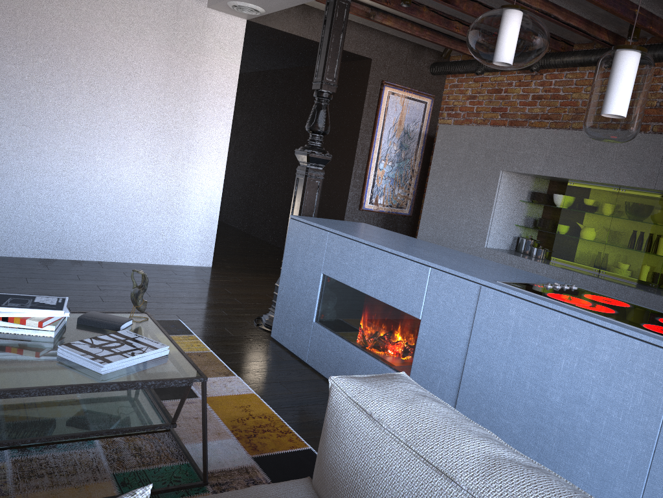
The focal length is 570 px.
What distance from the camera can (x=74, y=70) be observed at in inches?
188

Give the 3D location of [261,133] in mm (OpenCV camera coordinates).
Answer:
(-1038, -1763, 8484)

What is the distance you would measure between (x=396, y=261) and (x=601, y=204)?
2.76m

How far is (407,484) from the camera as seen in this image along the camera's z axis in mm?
1183

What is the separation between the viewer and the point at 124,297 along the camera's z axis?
420 cm

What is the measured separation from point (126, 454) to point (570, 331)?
1.68 metres

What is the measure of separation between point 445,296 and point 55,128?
381cm

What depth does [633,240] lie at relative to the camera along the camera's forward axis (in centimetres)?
451

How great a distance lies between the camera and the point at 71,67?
187 inches

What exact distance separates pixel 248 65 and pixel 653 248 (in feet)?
19.7

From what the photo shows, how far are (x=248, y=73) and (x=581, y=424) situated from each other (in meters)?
8.08

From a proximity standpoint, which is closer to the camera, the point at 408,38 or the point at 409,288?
the point at 409,288

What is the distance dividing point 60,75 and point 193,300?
2186 millimetres

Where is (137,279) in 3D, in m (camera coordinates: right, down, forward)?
(-1.62, 0.23, 4.79)

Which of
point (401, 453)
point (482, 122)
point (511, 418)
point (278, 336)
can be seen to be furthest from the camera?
point (482, 122)

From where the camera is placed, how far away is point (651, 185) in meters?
4.09

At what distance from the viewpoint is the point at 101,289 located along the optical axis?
170 inches

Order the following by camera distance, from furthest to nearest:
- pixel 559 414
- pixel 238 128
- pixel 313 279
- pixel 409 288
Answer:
pixel 238 128
pixel 313 279
pixel 409 288
pixel 559 414

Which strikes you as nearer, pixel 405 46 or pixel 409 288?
pixel 409 288

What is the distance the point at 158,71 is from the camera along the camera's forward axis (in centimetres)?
514

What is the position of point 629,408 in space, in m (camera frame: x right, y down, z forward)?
(0.94, 0.49, 1.82)

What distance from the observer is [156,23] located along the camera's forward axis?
16.5 feet

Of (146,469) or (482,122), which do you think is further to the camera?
(482,122)
